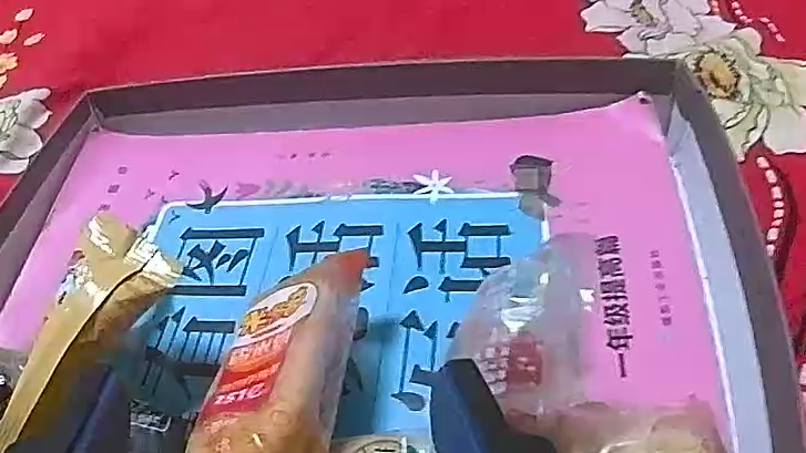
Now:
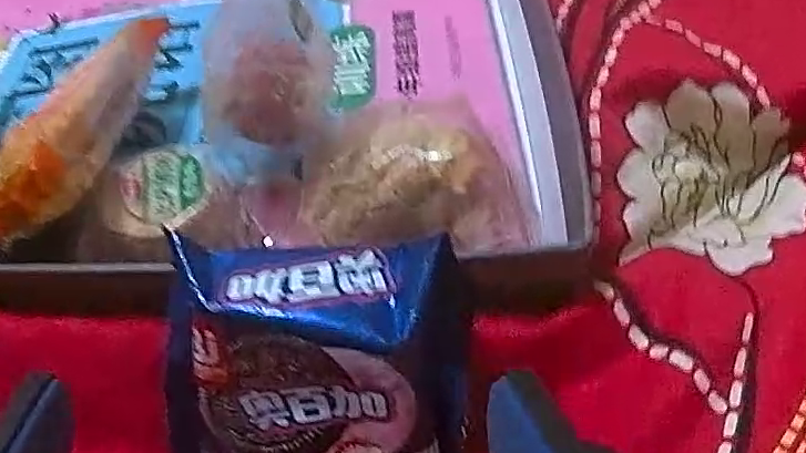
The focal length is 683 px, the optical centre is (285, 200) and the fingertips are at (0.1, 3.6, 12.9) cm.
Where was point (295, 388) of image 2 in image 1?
out of view
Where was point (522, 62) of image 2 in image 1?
[731, 321]
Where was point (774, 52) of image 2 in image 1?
out of view
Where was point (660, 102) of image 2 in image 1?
out of view
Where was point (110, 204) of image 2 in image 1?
out of view
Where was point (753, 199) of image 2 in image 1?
out of view
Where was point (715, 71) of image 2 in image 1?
out of view
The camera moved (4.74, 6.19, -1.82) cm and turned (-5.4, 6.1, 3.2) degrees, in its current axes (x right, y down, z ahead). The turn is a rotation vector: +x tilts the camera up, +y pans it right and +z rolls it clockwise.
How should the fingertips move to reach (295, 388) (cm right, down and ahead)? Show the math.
Same point in image 1: out of view, so can't triangulate
Depth by eye ~ 14.2 cm
Right of the camera = (x - centre x) * depth / focal length = (295 - 285) * 14.2 / 683 = 0.2 cm
Down from the camera = (y - centre y) * depth / focal length = (388 - 200) * 14.2 / 683 = 3.9 cm
From the fingertips = (right, down, depth) - fingertips = (0.2, 3.9, 14.2) - (0.1, 3.6, 12.9) = (0.1, 0.3, 1.3) cm
Would the fingertips close on that exact spot? maybe
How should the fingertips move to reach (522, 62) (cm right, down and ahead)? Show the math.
Same point in image 1: (731, 321)
Lens distortion: too large to triangulate
Depth by eye ~ 22.4 cm
Right of the camera ~ 8.3 cm
Down from the camera ~ -4.8 cm
From the fingertips = (right, down, depth) - fingertips = (8.3, -4.8, 22.4) - (0.1, 3.6, 12.9) = (8.2, -8.4, 9.5) cm
Would the fingertips close on that exact spot? no
